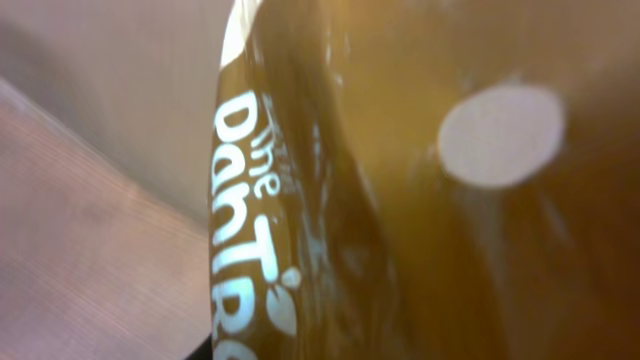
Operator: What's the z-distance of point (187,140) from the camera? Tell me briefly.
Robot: It's 15.6 in away.
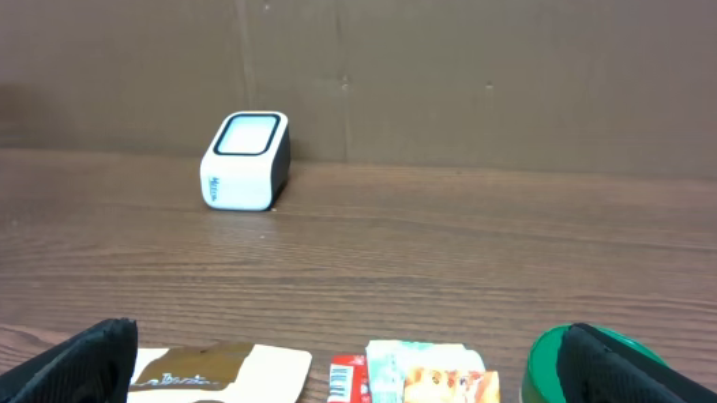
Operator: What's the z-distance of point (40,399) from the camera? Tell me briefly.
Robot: It's 2.7 in away.
